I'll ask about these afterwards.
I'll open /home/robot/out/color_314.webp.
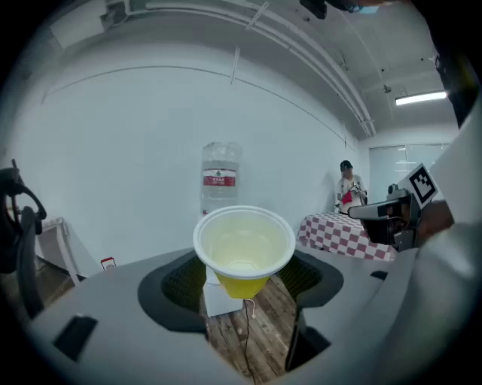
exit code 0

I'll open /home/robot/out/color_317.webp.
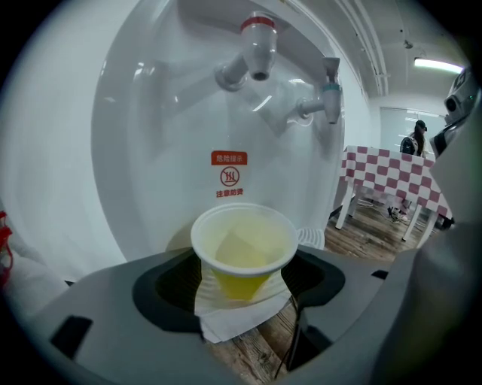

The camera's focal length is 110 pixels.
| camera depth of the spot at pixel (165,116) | 0.06 m |
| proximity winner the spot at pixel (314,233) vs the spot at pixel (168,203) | the spot at pixel (168,203) |
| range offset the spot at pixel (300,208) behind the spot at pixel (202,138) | 0.09 m |
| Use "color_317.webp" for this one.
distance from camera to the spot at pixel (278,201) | 0.14 m |
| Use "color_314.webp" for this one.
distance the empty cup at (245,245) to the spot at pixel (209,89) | 1.16 m |
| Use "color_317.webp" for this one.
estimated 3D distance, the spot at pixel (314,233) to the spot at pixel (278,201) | 0.11 m |
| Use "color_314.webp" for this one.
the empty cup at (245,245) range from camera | 0.09 m |
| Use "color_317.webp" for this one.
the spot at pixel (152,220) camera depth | 0.07 m |
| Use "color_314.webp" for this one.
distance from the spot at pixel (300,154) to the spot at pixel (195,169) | 1.09 m |
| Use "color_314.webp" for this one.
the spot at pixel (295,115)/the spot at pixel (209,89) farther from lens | the spot at pixel (295,115) |
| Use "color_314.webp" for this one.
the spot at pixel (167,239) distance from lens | 0.73 m |
